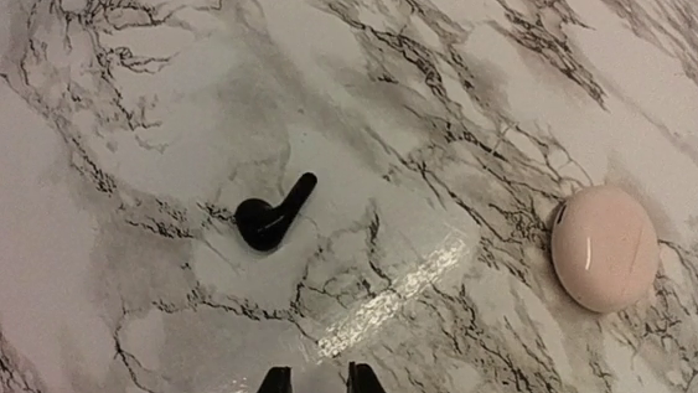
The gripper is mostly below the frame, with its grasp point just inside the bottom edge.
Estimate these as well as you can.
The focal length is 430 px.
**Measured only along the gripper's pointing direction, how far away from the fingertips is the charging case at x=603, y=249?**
4cm

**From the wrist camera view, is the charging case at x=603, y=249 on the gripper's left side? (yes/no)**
No

